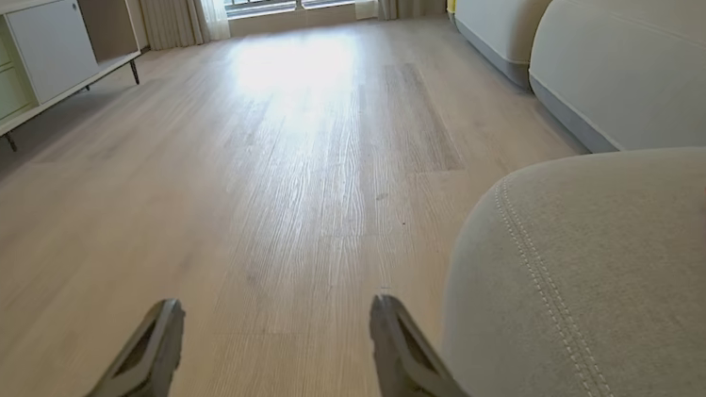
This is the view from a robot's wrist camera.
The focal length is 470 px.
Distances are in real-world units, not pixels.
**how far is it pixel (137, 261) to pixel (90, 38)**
4.7 feet

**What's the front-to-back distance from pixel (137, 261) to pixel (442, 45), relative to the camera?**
4.8 feet

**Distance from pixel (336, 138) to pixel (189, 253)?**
2.2 feet

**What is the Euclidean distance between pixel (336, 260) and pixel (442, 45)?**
5.8 feet

